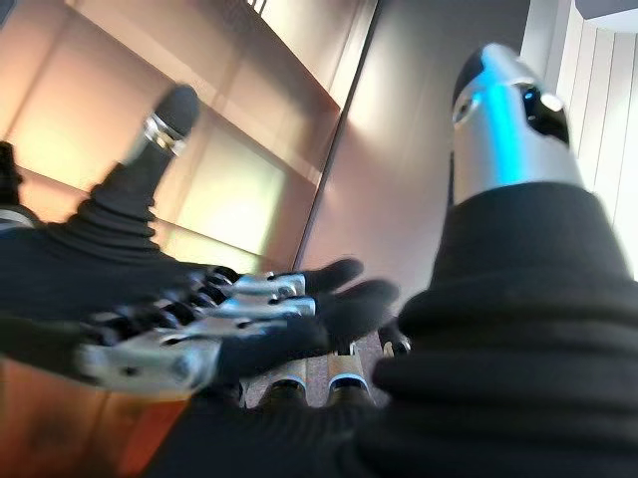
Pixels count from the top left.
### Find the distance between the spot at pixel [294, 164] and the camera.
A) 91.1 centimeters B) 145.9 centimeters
B) 145.9 centimeters

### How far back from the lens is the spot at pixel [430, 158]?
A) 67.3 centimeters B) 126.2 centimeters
B) 126.2 centimeters

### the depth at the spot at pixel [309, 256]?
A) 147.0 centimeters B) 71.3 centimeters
A) 147.0 centimeters

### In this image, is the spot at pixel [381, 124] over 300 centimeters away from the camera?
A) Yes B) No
B) No

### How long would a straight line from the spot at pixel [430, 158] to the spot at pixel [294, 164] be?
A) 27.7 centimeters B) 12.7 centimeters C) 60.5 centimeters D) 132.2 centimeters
C) 60.5 centimeters

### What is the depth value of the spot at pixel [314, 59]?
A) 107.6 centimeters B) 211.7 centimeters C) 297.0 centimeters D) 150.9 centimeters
D) 150.9 centimeters

